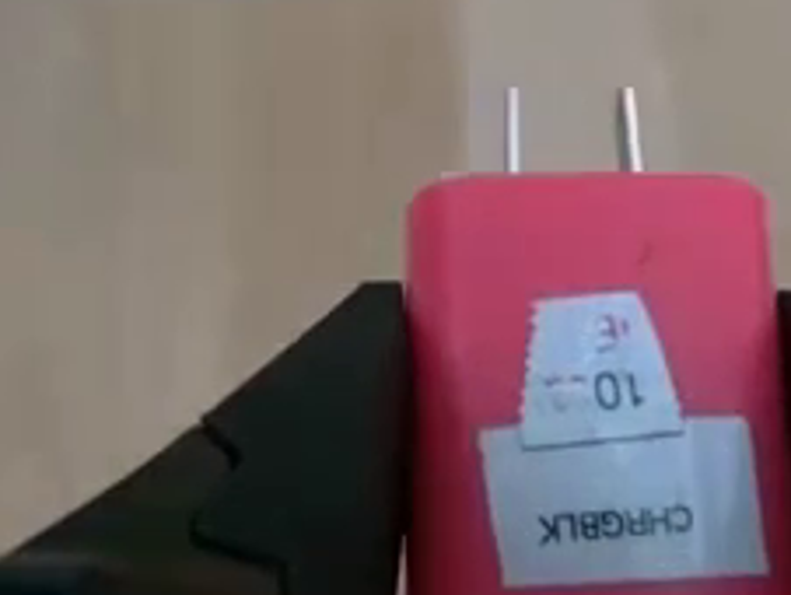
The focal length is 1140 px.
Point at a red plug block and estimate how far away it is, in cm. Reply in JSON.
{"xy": [603, 491], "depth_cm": 8.3}
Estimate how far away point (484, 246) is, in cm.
9.3
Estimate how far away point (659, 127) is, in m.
0.25
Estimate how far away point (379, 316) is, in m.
0.09
